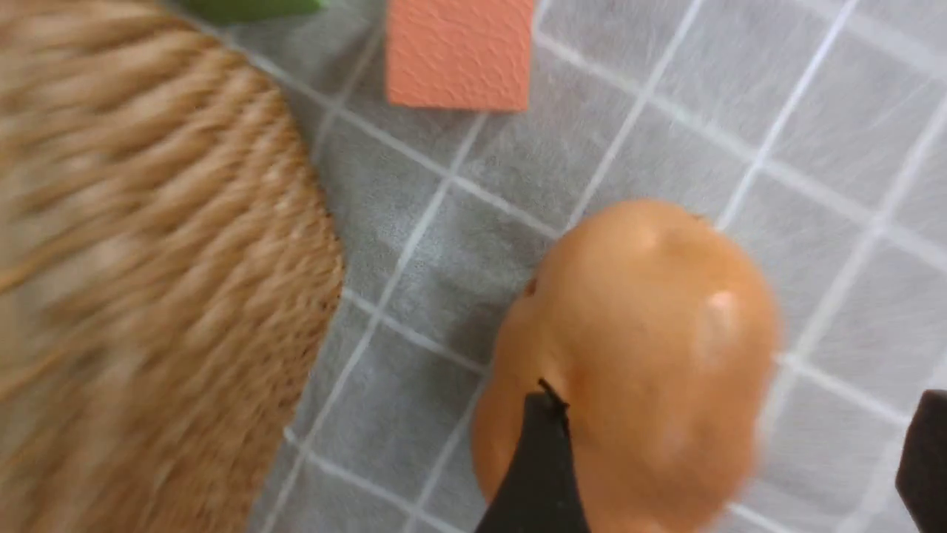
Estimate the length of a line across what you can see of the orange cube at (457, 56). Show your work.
Actual size ≈ 3.3 cm
Edge pixels: (385, 56), (530, 56)
Apparent size = 530 - 385 = 145 px
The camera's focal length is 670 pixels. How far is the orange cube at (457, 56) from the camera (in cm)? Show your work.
Depth = focal length · actual size / apparent size = 670 · 3.3 / 145 = 15.2 cm
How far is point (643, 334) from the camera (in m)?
0.137
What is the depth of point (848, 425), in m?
0.191
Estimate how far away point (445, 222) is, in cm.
19.7
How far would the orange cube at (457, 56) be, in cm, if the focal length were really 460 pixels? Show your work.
Depth = focal length · actual size / apparent size = 460 · 3.3 / 145 = 10.5 cm
